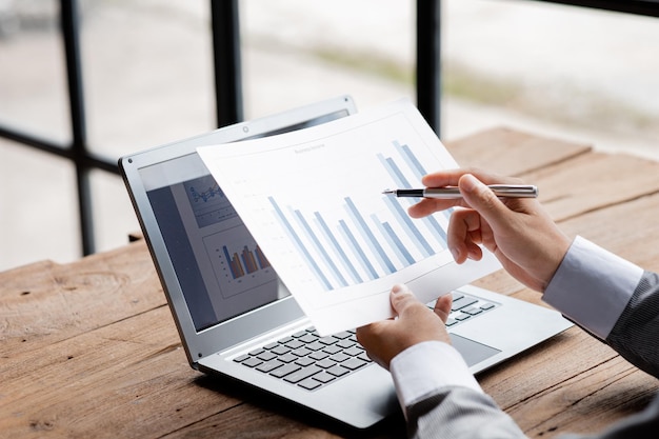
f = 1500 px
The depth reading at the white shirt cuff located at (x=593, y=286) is 1.36 meters.
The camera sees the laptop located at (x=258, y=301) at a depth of 1.44 meters.
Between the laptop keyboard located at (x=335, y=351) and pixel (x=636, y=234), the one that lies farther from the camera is pixel (x=636, y=234).
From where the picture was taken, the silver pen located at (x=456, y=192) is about 1.38 meters away.
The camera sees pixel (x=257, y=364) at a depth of 1.37 meters.
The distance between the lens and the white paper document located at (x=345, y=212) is 1.36 meters.
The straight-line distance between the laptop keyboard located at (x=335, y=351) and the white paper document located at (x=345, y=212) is 0.13 meters.
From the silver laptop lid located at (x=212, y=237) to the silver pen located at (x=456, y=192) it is 0.23 meters.
